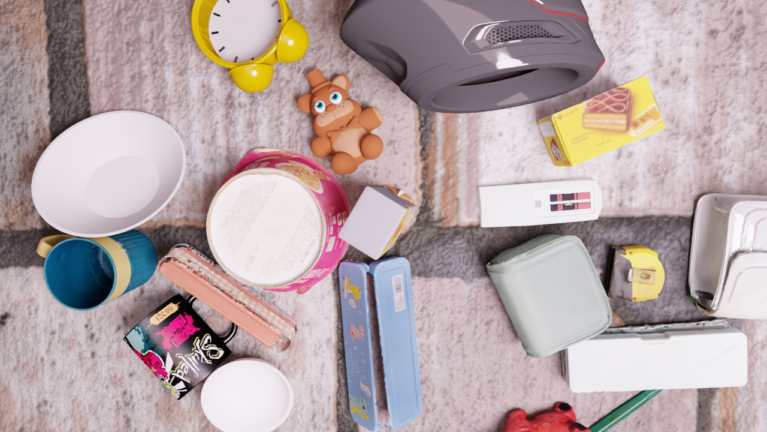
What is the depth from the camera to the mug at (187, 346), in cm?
67.8
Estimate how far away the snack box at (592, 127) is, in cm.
61.3
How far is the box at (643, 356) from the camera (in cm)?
64.6
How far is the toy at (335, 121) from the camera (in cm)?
64.2
